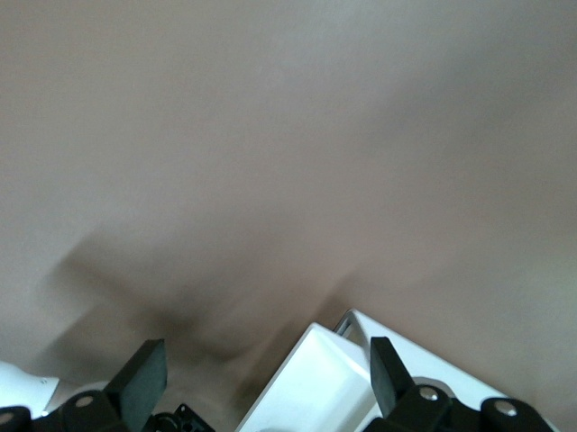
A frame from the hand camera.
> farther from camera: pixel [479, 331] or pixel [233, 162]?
pixel [479, 331]
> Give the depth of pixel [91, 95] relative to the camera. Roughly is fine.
37 centimetres
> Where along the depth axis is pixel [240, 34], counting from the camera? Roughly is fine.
37 centimetres
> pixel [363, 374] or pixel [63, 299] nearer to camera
pixel [363, 374]
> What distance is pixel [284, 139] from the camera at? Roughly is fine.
40 centimetres
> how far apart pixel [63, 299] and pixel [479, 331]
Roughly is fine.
54 centimetres
